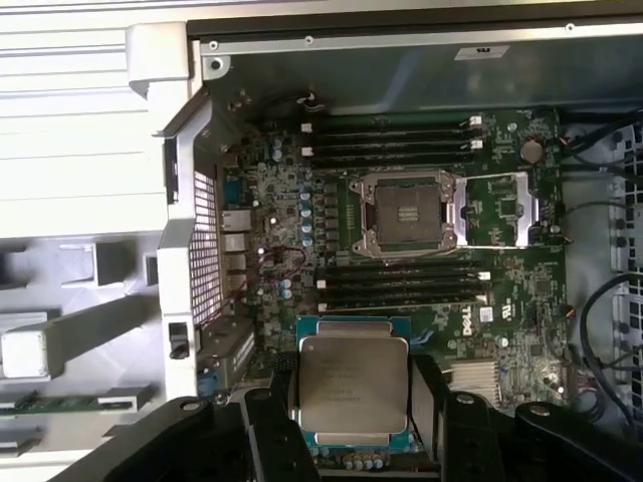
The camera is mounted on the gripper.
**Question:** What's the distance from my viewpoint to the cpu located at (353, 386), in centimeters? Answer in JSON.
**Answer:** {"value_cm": 15.5}

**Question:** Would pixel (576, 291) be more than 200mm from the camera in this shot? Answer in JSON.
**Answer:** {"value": true}

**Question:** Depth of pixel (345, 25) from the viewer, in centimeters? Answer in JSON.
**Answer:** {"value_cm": 20.6}

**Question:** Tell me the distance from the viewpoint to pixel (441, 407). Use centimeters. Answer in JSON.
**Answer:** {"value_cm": 11.5}

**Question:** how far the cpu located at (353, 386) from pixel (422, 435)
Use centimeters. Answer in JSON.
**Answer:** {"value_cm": 3.4}

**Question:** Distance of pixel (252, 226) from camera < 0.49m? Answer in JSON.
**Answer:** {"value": true}

